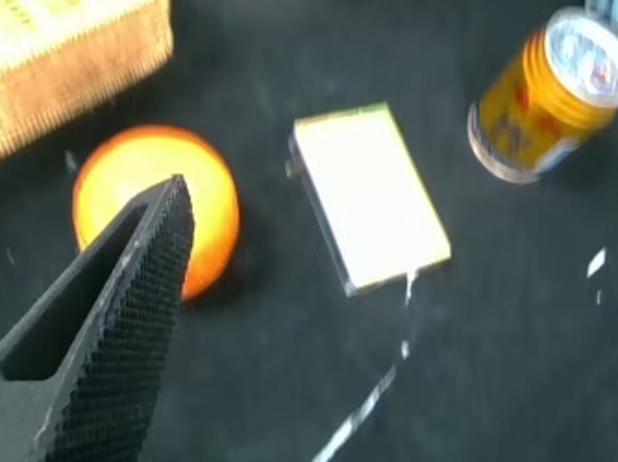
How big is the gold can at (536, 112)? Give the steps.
Physical size ≈ 11.0 cm
Edge pixels: (485, 164), (617, 32)
Size in pixels = √((617 − 485)² + (164 − 32)²) = 187 px
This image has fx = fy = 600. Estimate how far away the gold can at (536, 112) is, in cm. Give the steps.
Depth = focal length × physical size ÷ size in pixels = 600 × 11.0 ÷ 187 = 35.3 cm
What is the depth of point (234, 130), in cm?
34.7
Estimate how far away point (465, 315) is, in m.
0.34
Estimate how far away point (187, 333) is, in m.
0.29
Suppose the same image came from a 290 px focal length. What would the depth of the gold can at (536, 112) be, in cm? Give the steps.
Depth = focal length × physical size ÷ size in pixels = 290 × 11.0 ÷ 187 = 17.1 cm
